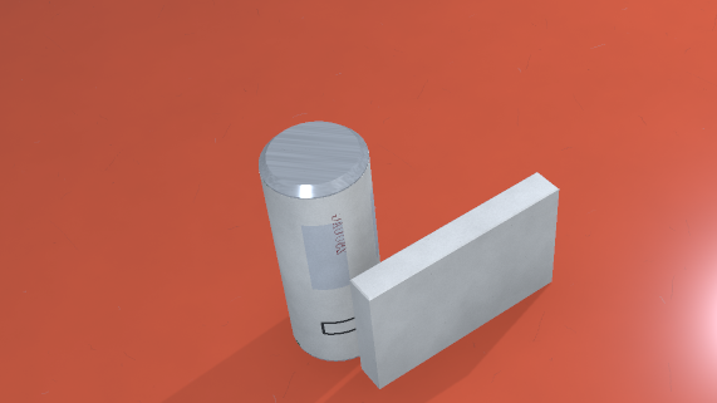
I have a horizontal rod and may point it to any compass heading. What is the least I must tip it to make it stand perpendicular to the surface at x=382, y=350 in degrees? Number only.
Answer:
0
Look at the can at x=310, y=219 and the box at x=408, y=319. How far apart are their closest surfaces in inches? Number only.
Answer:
0.2
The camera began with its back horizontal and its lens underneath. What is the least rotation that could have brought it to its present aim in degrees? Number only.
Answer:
45
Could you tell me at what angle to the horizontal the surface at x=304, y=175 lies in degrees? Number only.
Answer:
0
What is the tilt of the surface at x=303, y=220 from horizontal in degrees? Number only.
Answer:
90
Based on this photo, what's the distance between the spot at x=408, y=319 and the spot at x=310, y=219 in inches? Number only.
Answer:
3.3
